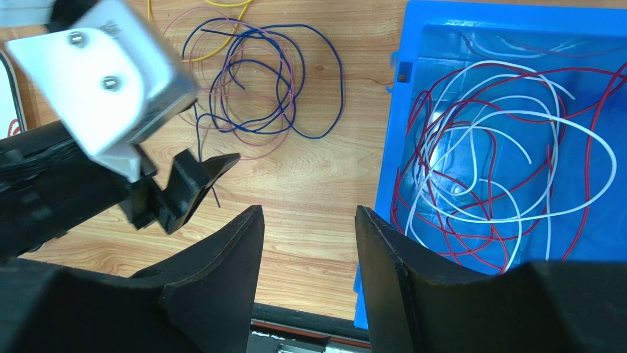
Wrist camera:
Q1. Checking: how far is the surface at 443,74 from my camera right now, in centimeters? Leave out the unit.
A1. 26.3

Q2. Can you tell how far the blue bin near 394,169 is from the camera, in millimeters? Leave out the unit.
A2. 186

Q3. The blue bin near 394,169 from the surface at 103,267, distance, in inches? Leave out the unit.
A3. 16.4

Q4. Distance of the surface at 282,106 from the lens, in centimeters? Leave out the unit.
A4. 30.7

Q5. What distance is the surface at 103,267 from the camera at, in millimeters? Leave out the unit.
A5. 416

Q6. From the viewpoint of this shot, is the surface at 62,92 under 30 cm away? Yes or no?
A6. yes

